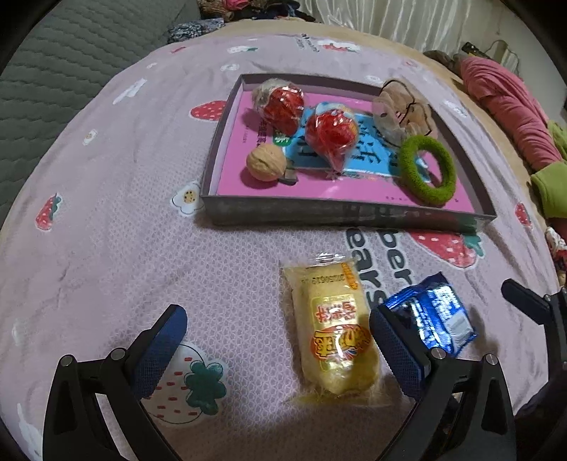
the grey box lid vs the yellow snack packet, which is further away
The grey box lid.

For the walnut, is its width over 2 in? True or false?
False.

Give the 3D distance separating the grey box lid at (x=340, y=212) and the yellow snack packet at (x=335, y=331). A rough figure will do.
About 3 in.

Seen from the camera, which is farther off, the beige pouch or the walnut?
The beige pouch.

